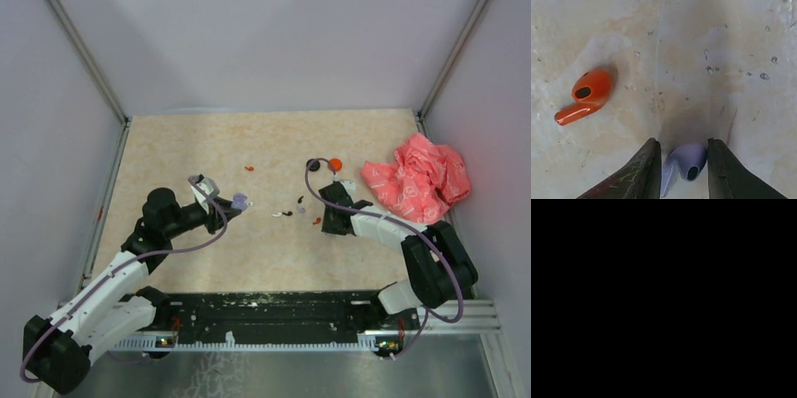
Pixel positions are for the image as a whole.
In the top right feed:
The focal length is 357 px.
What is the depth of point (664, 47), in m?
0.138
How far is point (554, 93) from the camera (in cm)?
14.8
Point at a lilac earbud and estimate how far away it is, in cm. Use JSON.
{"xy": [687, 162], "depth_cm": 14.8}
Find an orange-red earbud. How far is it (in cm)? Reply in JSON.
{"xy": [584, 97], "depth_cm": 13.1}
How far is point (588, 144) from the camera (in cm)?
15.6
